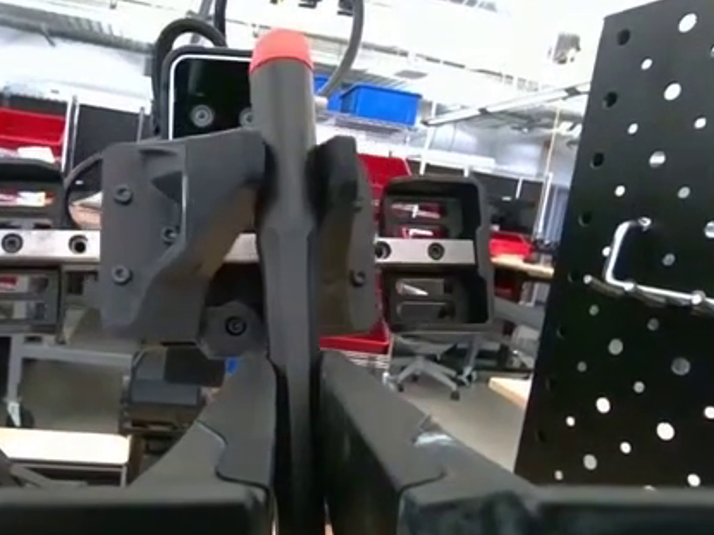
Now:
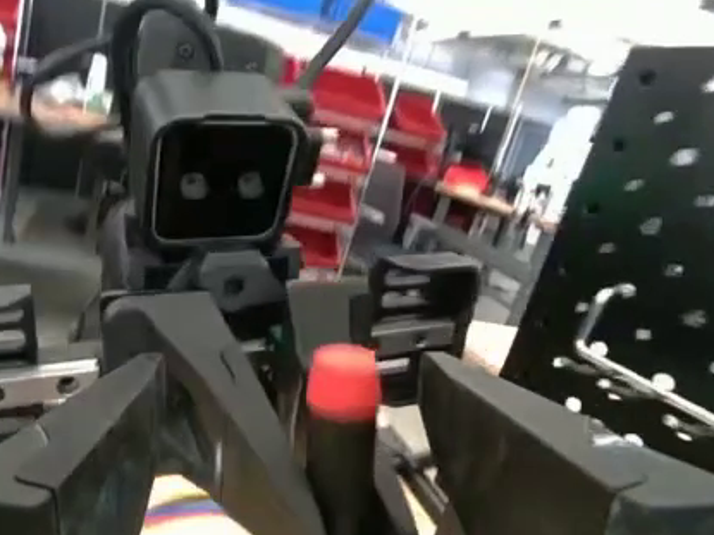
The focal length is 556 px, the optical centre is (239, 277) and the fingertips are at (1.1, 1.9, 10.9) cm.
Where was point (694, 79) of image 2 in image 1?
[663, 27]
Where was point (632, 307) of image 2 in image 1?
[651, 239]
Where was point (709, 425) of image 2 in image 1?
out of view
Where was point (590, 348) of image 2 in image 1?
[621, 281]
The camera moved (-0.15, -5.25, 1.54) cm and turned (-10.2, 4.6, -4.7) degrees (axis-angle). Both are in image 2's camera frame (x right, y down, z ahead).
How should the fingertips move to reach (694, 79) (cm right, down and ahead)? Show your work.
Same point in image 1: (663, 27)
Lens distortion: small
With the camera's turn undone = (663, 27) rotated by (10.2, -4.6, 4.7) degrees = (655, -47)
Disparity in y = -47 - 79 = -126 px
Pixels from centre = -47 - 277 = -324 px
Depth = (focal length * move down - pixels from centre * move ahead) / disparity = (556 * (-5.25) - (-324) * 1.54) / (-126) = (-2919 - (-498.96)) / (-126) = -2420.04 / (-126) = 19.2 cm
Right of the camera ~ 15.9 cm
Down from the camera ~ -6.9 cm
From the fingertips = (right, down, depth) - fingertips = (15.9, -6.9, 19.2) - (1.1, 1.9, 10.9) = (14.8, -8.8, 8.3) cm
Between the fingers? no
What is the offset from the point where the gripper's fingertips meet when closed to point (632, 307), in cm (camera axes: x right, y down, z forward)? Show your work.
Same point in image 1: (651, 239)
Lens distortion: small
With the camera's turn undone = (651, 239) rotated by (10.2, -4.6, 4.7) degrees = (599, 174)
Disparity in y = 174 - 307 = -133 px
Pixels from centre = 174 - 277 = -103 px
Depth = (focal length * move down - pixels from centre * move ahead) / disparity = (556 * (-5.25) - (-103) * 1.54) / (-133) = (-2919 - (-158.62)) / (-133) = -2760.38 / (-133) = 20.8 cm
Right of the camera ~ 14.9 cm
Down from the camera ~ 1.1 cm
From the fingertips = (right, down, depth) - fingertips = (14.9, 1.1, 20.8) - (1.1, 1.9, 10.9) = (13.8, -0.8, 9.9) cm
Between the fingers? no
